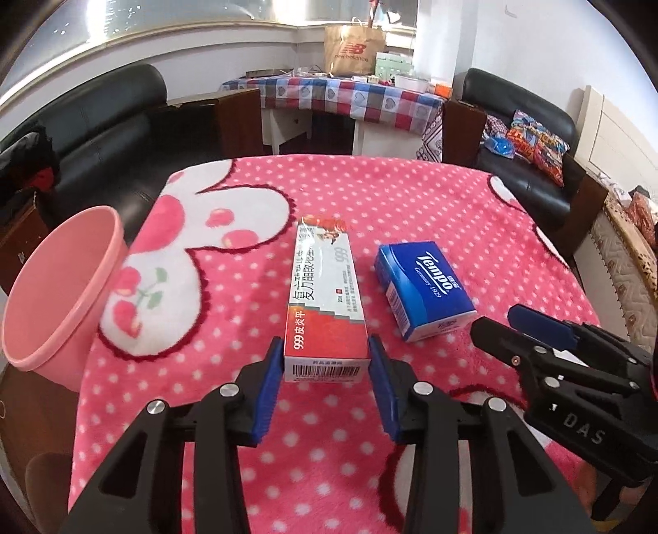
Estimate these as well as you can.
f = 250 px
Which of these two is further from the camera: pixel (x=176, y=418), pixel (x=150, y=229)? pixel (x=150, y=229)
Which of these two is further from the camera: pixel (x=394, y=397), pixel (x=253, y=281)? pixel (x=253, y=281)
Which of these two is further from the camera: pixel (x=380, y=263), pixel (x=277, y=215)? pixel (x=277, y=215)
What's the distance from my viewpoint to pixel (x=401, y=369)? approx. 3.6 in
